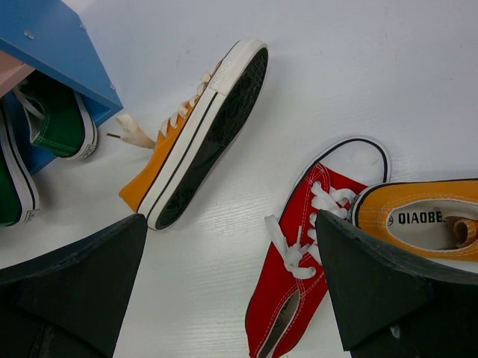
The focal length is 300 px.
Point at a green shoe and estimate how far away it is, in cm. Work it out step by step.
Position in the image: (60, 122)
Edge pixels: (30, 130), (83, 103)
Span in the image = sqrt((83 - 30)^2 + (130 - 103)^2) = 59 px
Real span ≈ 7.6 cm
Distance = focal length * real span / span in the image = 300 * 7.6 / 59 = 38.6 cm
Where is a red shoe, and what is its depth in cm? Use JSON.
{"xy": [291, 289], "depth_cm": 27.8}
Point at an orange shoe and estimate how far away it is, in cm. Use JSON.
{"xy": [196, 134], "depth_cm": 30.2}
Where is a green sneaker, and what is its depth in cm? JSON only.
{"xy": [19, 194], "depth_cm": 37.2}
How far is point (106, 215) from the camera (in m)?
0.41
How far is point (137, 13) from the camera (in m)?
0.45
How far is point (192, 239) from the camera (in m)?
0.37
